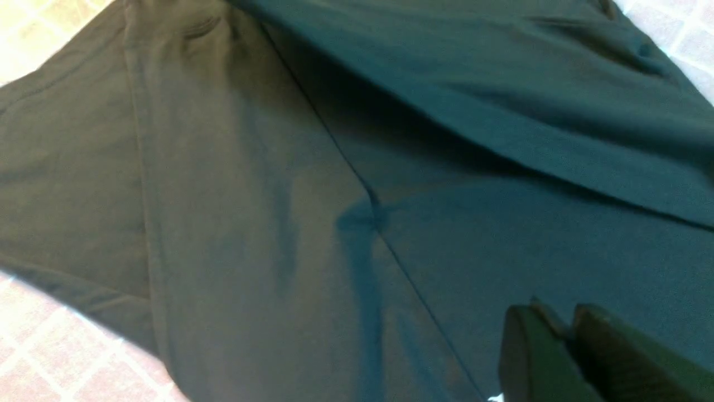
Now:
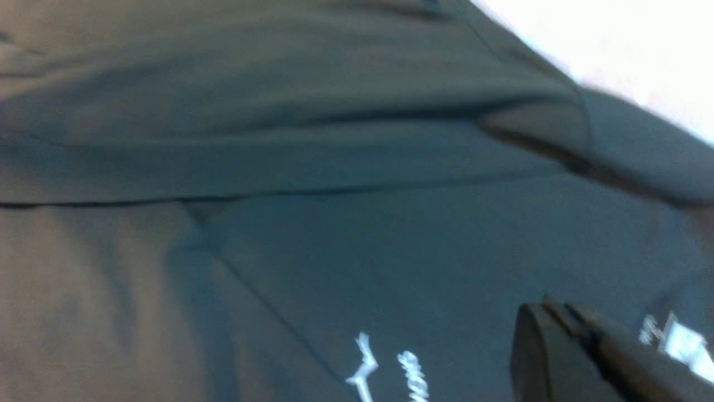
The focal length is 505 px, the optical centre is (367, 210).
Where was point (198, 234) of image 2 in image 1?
[368, 211]
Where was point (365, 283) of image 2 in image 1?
hidden
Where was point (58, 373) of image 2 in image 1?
[209, 294]
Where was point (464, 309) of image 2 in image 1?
hidden
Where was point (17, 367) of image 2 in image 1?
[172, 278]
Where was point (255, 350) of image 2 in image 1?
[398, 329]
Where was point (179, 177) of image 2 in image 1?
[362, 157]
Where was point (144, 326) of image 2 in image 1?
[299, 276]
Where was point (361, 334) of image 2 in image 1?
hidden
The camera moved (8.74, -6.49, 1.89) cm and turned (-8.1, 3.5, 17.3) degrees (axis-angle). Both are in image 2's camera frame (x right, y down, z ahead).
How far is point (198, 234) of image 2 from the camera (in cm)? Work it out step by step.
Same point in image 1: (368, 211)
Lens distortion: small
Without the rotation = (368, 211) rotated by (8.1, -3.5, -17.3) degrees = (327, 144)
Shift in x = 327 - 198 = 129 px
Pixels from centre = 327 - 367 = -40 px
Depth = (focal length · move right - pixels from centre · move ahead) / shift = (505 · 8.74 - (-40) · 1.89) / 129 = (4413.7 - (-75.6)) / 129 = 4489.3 / 129 = 34.8 cm
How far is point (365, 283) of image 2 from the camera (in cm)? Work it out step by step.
Same point in image 1: hidden, so can't triangulate
Depth by eye ≈ 33.2 cm
